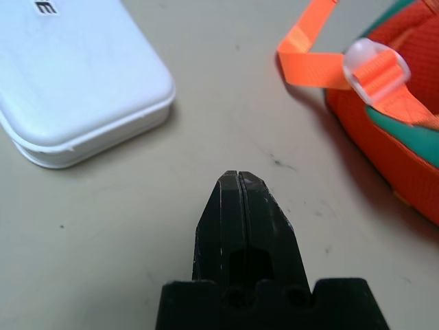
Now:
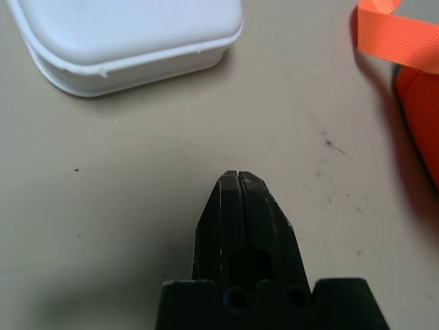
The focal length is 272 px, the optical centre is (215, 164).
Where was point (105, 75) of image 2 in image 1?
[72, 149]
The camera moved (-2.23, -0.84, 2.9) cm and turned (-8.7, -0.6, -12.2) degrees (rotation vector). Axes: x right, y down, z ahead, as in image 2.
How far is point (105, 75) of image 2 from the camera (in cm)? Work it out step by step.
In image 1: (72, 149)
Lens distortion: small
With the camera's turn undone = (72, 149) rotated by (8.7, 0.6, 12.2) degrees = (83, 77)
Parallax in x = 83 - 105 = -22 px
Pixels from centre = 83 - 215 = -132 px
Depth = (focal length * move right - pixels from centre * move ahead) / parallax = (272 * (-2.23) - (-132) * 2.9) / (-22) = (-606.56 - (-382.8)) / (-22) = -223.76 / (-22) = 10.2 cm
